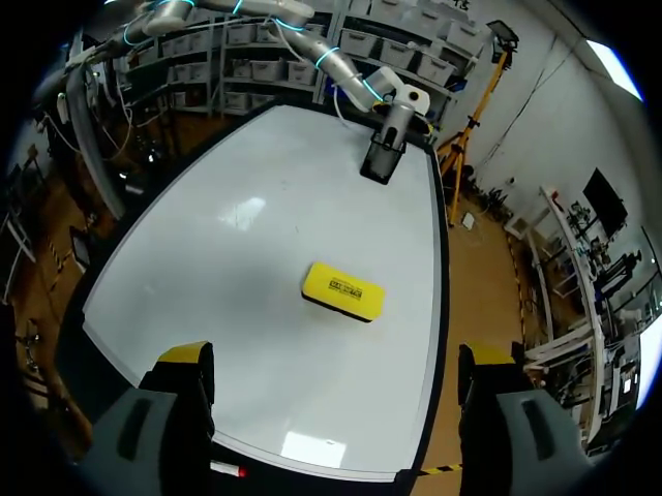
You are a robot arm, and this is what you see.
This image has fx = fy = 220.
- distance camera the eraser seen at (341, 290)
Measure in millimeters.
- Approx. 293 mm.
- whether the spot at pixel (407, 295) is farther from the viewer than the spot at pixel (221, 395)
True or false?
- True.
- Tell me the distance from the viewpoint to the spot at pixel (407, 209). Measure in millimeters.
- Approx. 456 mm.
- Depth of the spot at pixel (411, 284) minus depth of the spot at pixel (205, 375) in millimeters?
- Approx. 283 mm.
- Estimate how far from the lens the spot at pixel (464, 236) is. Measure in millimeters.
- Approx. 1692 mm.
